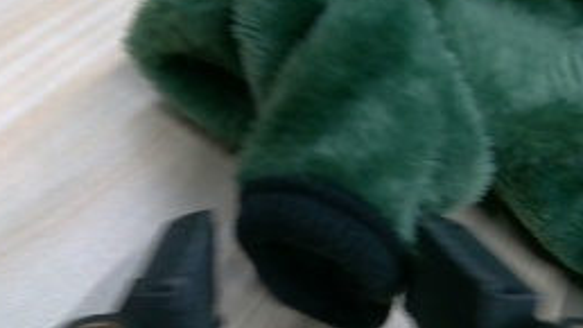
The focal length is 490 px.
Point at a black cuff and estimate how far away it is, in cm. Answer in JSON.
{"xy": [319, 243], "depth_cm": 8.1}
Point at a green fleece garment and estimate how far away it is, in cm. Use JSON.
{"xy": [419, 78], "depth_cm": 9.5}
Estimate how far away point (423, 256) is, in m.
0.086
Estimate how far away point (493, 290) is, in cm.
6.9
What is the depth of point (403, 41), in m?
0.094
